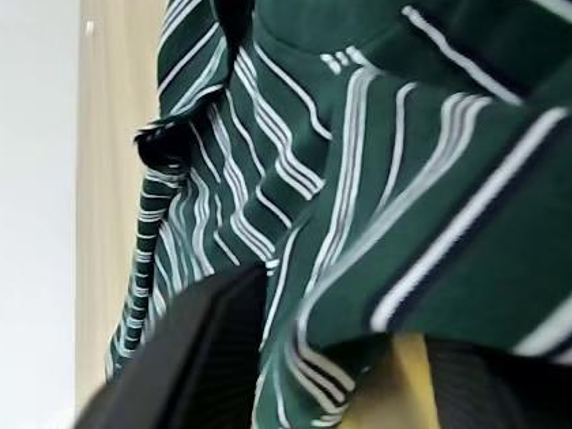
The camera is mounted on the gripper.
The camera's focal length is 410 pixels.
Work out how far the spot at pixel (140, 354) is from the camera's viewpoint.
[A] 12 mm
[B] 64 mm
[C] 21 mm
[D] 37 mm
B
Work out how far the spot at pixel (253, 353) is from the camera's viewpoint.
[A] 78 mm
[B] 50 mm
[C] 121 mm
A
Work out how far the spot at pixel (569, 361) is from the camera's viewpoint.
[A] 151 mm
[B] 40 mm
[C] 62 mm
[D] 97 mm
C
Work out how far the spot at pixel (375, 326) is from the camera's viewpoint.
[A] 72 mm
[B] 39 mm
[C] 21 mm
A
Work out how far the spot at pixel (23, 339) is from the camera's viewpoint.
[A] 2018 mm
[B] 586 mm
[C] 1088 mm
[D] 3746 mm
B
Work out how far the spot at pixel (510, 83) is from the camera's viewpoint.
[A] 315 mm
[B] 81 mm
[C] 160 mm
B
